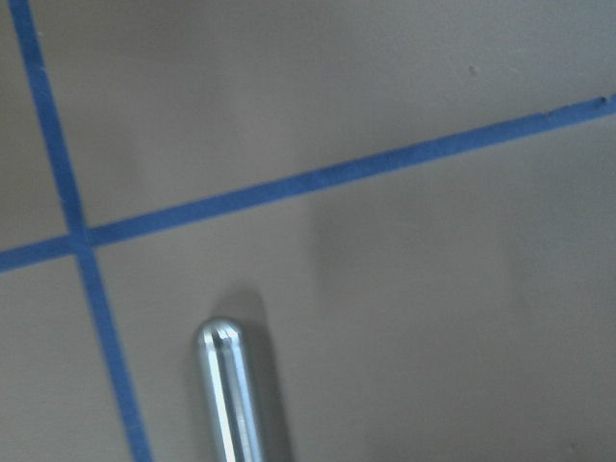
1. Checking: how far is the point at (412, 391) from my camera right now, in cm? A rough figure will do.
22
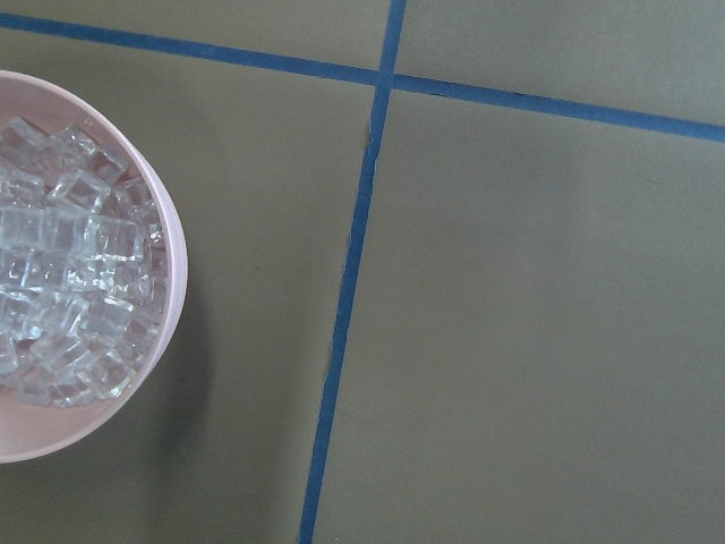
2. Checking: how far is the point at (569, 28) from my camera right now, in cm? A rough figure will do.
34
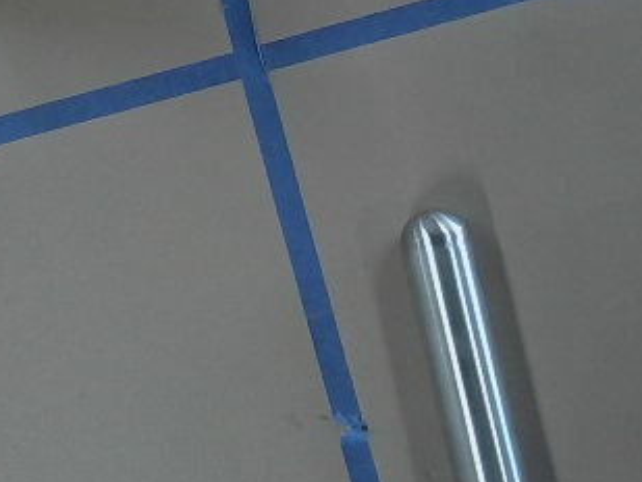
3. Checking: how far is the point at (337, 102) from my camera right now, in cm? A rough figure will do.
34
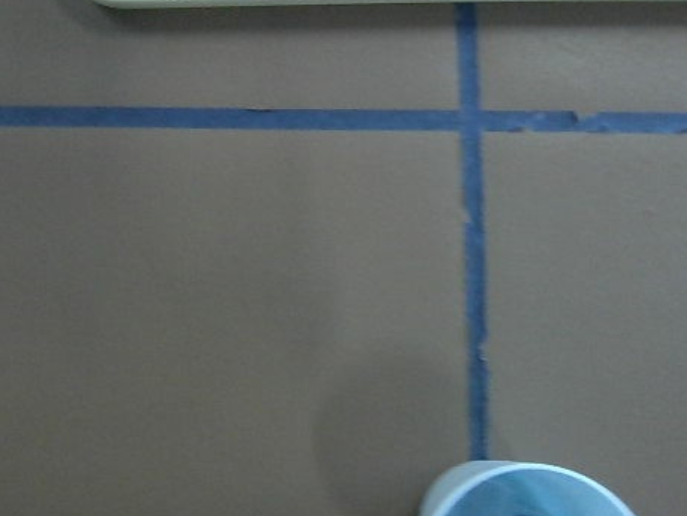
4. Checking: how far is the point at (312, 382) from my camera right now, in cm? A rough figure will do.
31
